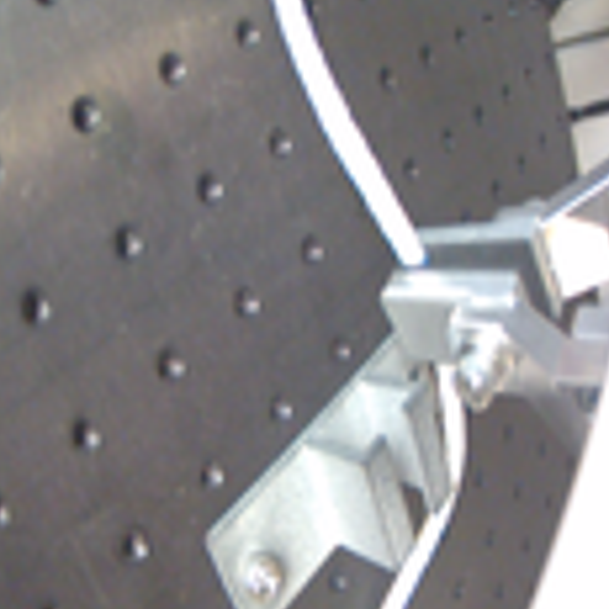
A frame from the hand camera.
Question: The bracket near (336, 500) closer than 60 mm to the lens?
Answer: No.

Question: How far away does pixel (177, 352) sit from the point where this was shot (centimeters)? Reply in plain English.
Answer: Pixel (177, 352) has a depth from the camera of 13.1 cm.

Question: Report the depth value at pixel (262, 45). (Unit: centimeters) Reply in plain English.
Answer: In camera coordinates, pixel (262, 45) has a depth of 14.5 cm.

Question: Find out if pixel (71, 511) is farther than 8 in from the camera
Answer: No.

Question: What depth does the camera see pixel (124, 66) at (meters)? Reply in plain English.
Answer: Pixel (124, 66) appears at a camera distance of 0.121 m.

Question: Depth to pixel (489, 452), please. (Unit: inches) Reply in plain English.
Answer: From where the picture was taken, pixel (489, 452) is about 8.3 in away.

